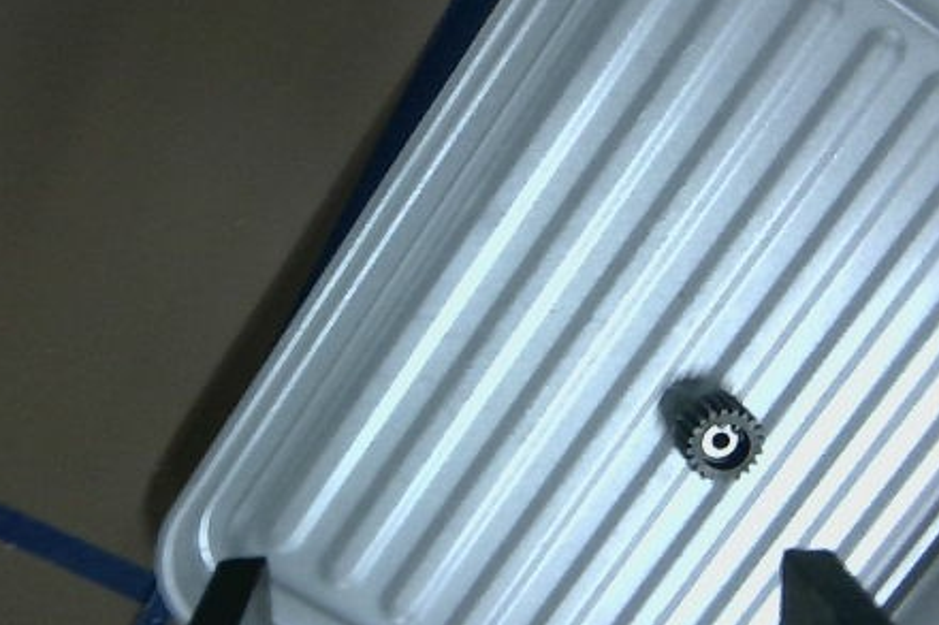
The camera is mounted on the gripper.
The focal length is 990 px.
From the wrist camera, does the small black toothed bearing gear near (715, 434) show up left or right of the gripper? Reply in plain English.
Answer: The side of the gripper that the small black toothed bearing gear near (715, 434) is on is the right.
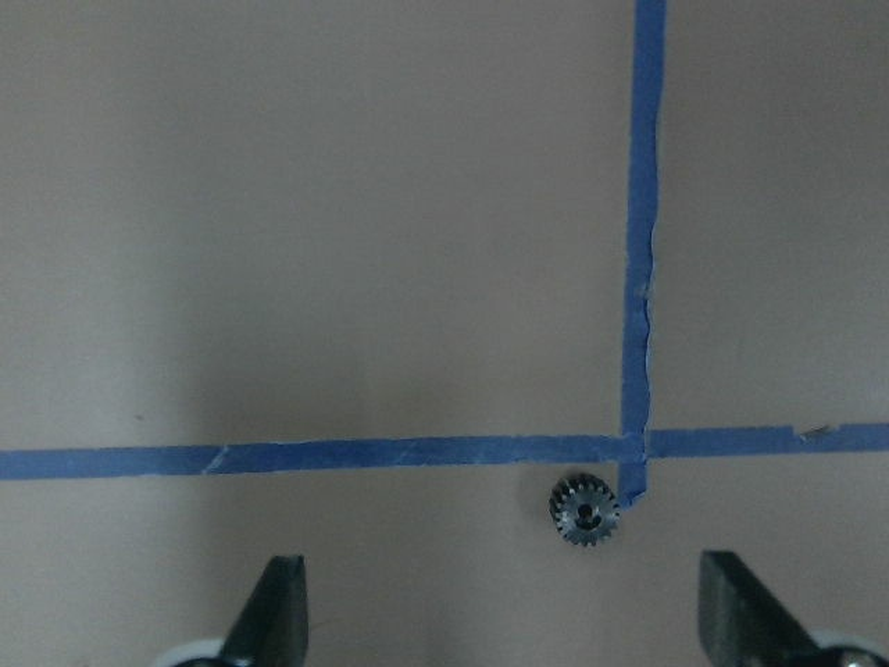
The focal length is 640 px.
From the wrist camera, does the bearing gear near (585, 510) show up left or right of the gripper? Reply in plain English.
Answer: The side of the gripper that the bearing gear near (585, 510) is on is the right.
